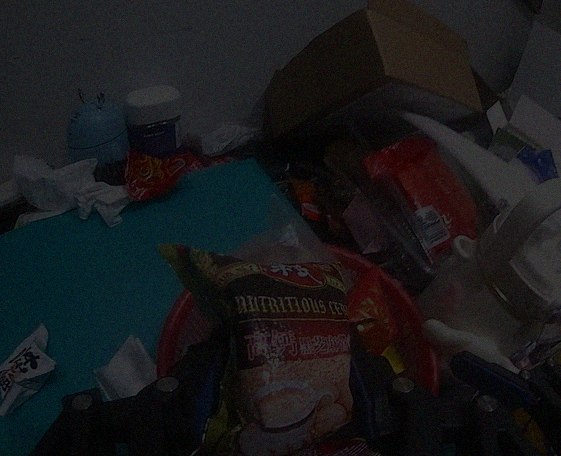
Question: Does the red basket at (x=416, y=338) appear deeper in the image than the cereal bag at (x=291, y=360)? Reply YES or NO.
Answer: YES

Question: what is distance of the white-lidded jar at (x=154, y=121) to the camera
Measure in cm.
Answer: ~32.2 centimeters

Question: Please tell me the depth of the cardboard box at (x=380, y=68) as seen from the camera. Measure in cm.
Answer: ~24.0 centimeters

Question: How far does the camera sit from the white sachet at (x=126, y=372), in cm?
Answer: ~15.8 centimeters

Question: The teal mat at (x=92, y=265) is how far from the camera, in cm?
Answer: ~24.5 centimeters

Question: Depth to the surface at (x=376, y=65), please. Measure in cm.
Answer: ~24.2 centimeters

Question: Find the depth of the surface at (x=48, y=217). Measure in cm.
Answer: ~27.4 centimeters

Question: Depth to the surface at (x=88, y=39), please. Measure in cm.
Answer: ~25.1 centimeters

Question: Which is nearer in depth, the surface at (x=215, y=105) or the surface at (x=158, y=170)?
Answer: the surface at (x=158, y=170)

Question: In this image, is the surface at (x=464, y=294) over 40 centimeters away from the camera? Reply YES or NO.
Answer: NO

